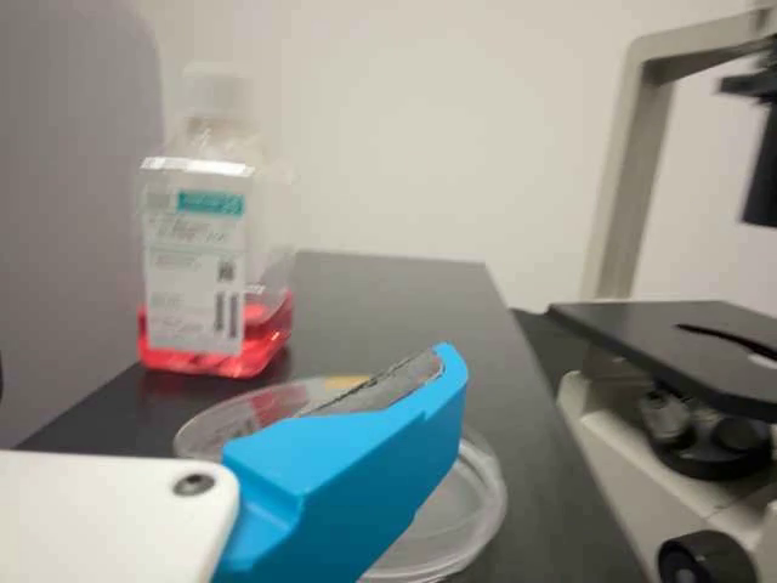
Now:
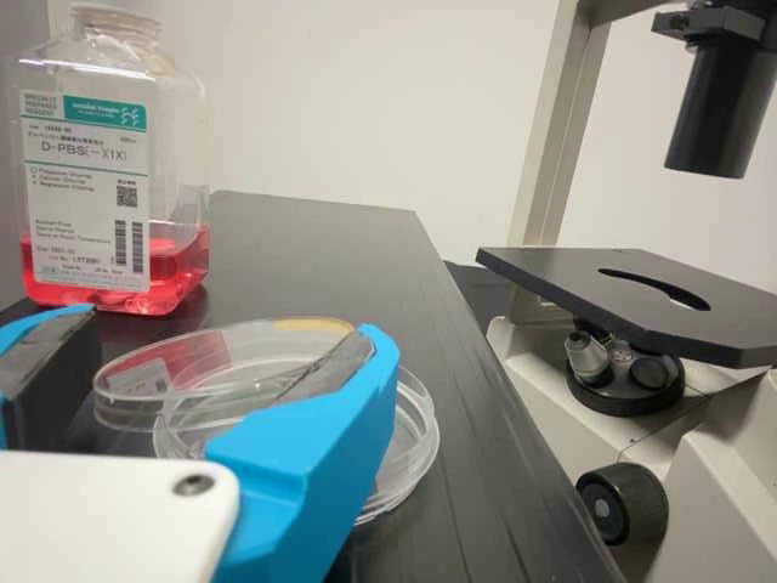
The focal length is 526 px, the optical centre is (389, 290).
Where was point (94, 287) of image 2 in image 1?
[196, 351]
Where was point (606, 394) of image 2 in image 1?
[689, 456]
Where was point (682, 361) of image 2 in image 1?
[767, 422]
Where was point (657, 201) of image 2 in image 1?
[746, 242]
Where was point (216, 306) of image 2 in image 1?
[299, 365]
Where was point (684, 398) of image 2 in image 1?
[772, 462]
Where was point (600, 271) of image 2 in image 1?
[676, 326]
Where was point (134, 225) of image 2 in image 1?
[231, 296]
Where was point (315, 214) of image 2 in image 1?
[387, 270]
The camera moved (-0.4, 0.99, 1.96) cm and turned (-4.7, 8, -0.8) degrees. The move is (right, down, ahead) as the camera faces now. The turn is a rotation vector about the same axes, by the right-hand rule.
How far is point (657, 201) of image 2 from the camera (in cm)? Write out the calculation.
Same point in image 1: (746, 242)
Lens distortion: small
Corrected for the turn = (746, 242) rotated by (4.7, -8, 0.8) degrees = (651, 208)
Disparity in y = 208 - 201 = 7 px, too small to triangulate
Depth: about 106.1 cm
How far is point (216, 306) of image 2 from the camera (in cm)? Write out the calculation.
Same point in image 1: (299, 365)
Lens distortion: small
Corrected for the turn = (299, 365) rotated by (4.7, -8, 0.8) degrees = (221, 321)
Disparity in y = 321 - 306 = 15 px
Pixels from centre = 321 - 290 = 31 px
Depth = (focal length * move down - pixels from centre * move ahead) / disparity = (526 * 0.99 - 31 * 1.96) / 15 = (520.74 - 60.76) / 15 = 459.98 / 15 = 30.7 cm
